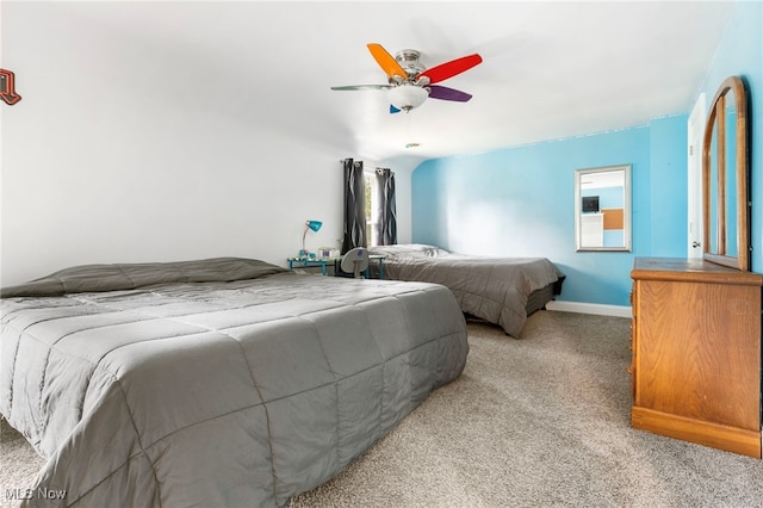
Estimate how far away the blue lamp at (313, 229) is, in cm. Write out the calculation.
Opposite edges: (314, 219), (305, 256)
Physical span ≈ 43.1 cm
Apparent span = √((314 − 305)² + (256 − 219)²) = 38 px
Focal length ≈ 360 px
Distance from the camera = focal length × physical span / apparent span = 360 × 43.1 / 38 = 408.3 cm
